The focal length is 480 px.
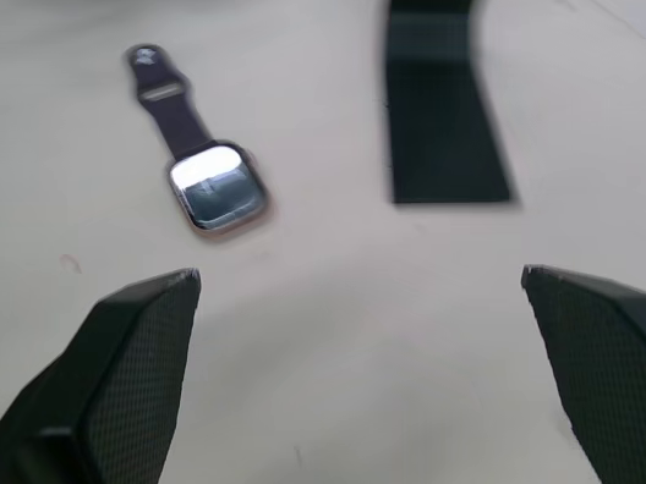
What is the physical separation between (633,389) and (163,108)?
215mm

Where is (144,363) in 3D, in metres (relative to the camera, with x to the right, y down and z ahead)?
(-0.026, 0.018, 0.071)

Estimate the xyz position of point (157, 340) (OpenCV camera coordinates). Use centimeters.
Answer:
(-2.6, 1.6, 7.6)

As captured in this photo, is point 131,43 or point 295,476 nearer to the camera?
point 295,476

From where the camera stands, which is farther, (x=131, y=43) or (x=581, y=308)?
(x=131, y=43)

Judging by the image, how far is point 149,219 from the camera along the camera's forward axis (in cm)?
19.2

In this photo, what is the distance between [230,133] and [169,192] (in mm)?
41

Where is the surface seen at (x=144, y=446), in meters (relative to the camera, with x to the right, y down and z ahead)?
(-0.026, 0.030, 0.071)

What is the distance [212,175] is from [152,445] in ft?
0.477

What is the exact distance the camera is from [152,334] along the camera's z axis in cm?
7.5

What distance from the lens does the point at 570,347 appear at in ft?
0.281

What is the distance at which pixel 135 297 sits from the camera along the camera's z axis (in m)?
0.076

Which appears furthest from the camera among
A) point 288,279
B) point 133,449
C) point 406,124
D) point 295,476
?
point 406,124

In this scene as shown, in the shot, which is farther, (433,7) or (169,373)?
(433,7)

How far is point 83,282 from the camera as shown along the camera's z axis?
17.6cm

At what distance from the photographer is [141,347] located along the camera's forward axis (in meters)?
0.070

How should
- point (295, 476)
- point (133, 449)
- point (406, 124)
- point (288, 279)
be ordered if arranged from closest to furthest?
point (133, 449) < point (295, 476) < point (288, 279) < point (406, 124)

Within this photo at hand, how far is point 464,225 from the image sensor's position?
0.647 feet

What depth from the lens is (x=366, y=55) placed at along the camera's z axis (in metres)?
0.255

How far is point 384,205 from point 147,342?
0.143m

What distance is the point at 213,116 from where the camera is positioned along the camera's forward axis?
224mm
